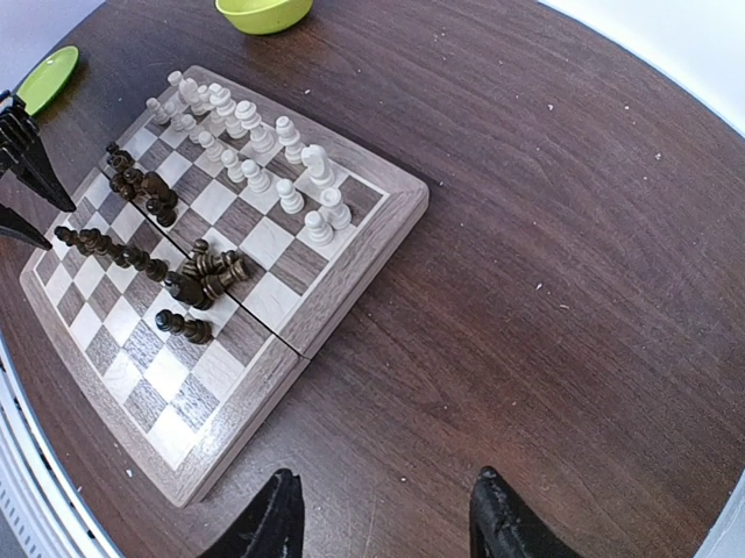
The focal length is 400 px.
<question>Along the viewing direction, how far away is the lime-green bowl at column 252, row 16?</question>
<answer>32.6 centimeters</answer>
<question>Fingertips to the dark pawn at column 198, row 331: how far?</question>
<answer>18.7 centimeters</answer>
<question>Which way should I jog the tool to line it up with the lime-green bowl at column 252, row 16, left or right?</question>
<answer>Left</answer>
<question>What distance is the board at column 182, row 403 from the robot's fingertips?</question>
<answer>19.8 centimeters</answer>
